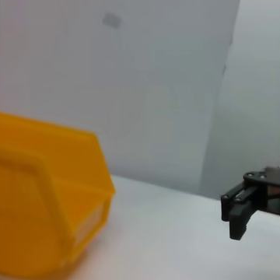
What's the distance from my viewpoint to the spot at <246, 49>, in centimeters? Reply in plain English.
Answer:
The spot at <246, 49> lies at roughly 244.4cm from the camera.
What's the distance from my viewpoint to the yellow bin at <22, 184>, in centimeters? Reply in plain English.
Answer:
The yellow bin at <22, 184> lies at roughly 40.7cm from the camera.
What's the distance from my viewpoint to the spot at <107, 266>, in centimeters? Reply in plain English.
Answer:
The spot at <107, 266> lies at roughly 48.8cm from the camera.
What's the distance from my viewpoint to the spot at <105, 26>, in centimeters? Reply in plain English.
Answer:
The spot at <105, 26> lies at roughly 80.7cm from the camera.
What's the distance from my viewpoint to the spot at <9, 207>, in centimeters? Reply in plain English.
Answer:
The spot at <9, 207> lies at roughly 41.6cm from the camera.
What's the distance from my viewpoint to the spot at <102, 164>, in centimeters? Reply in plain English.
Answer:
The spot at <102, 164> lies at roughly 52.7cm from the camera.
